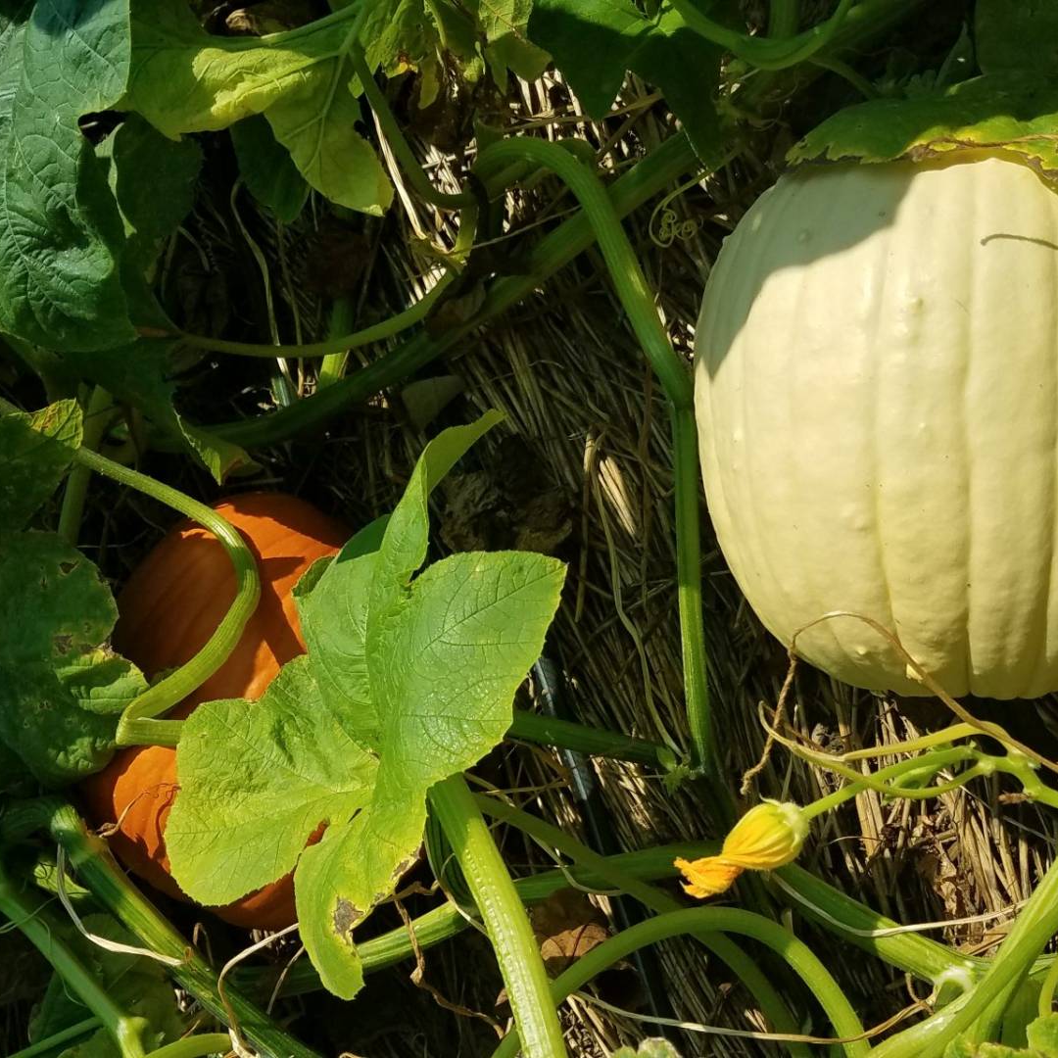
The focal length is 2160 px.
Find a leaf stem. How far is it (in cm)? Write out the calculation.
Position in the image: (679, 432)
Edges: (566, 149), (724, 816)
Size in pixels = √((724 − 566)² + (816 − 149)²) = 685 px
Physical size ≈ 36.3 cm
Distance = focal length × physical size / size in pixels = 2160 × 36.3 / 685 = 114.5 cm
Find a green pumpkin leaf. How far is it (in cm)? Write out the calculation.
Position in the image: (360, 721)
Edges: (223, 902), (489, 416)
Size in pixels = √((489 − 223)² + (902 − 416)²) = 554 px
Physical size ≈ 25.3 cm
Distance = focal length × physical size / size in pixels = 2160 × 25.3 / 554 = 98.6 cm
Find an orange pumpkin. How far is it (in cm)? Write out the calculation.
Position in the image: (173, 637)
Edges: (150, 882), (252, 494)
Size in pixels = √((252 − 150)² + (882 − 494)²) = 401 px
Physical size ≈ 23.6 cm
Distance = focal length × physical size / size in pixels = 2160 × 23.6 / 401 = 127.1 cm
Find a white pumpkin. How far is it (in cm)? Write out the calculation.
Position in the image: (957, 416)
Edges: (879, 688), (1025, 168)
Size in pixels = √((1025 − 879)² + (688 − 168)²) = 540 px
Physical size ≈ 25.3 cm
Distance = focal length × physical size / size in pixels = 2160 × 25.3 / 540 = 101.2 cm
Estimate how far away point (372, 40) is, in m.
1.10
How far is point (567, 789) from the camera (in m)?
1.28
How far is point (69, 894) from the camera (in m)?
1.25
